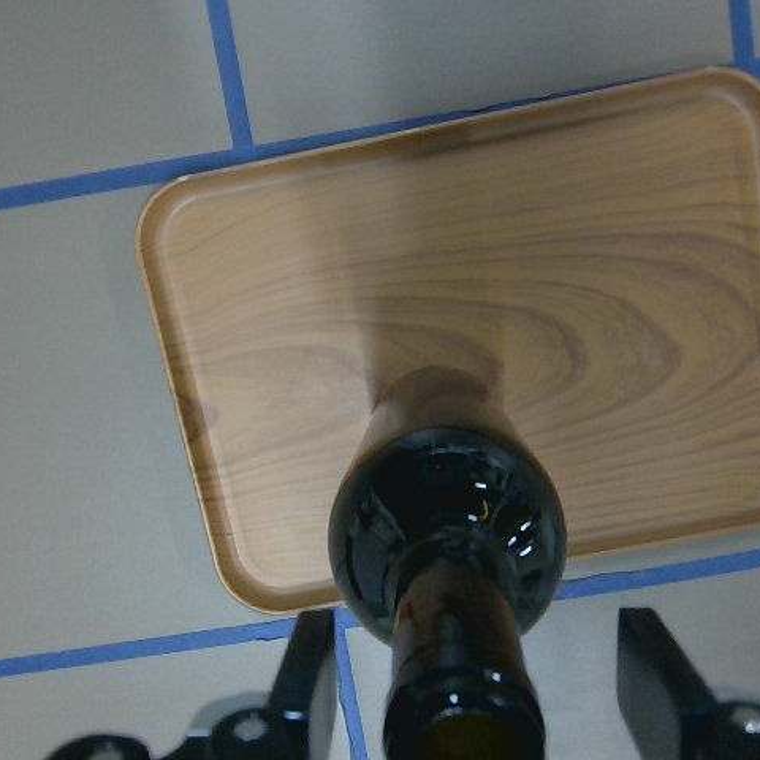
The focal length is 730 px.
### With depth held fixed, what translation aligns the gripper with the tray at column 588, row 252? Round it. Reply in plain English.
Adjust 0.07 m to the right and 0.10 m up.

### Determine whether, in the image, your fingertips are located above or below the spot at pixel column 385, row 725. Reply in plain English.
The fingertips appear above the spot at pixel column 385, row 725 in the image.

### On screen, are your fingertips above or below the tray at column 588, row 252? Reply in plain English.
In the picture, the fingertips are below the tray at column 588, row 252.

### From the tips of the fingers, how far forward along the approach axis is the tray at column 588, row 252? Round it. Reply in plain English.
0.21 m.

